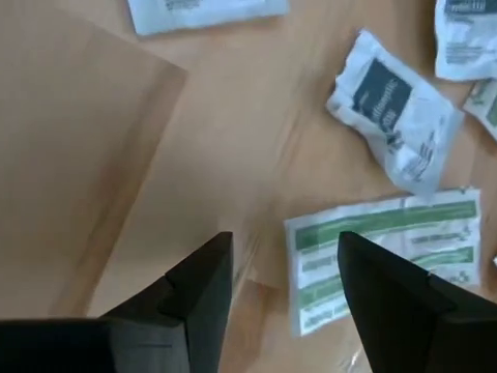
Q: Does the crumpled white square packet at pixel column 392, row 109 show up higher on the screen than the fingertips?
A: yes
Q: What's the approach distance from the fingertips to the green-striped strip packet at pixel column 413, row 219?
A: about 2.1 cm
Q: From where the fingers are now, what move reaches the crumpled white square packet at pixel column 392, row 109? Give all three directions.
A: 4.1 cm right; 3.8 cm up; 3.4 cm forward
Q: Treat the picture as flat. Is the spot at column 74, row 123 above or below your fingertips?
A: above
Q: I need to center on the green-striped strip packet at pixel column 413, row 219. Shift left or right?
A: right
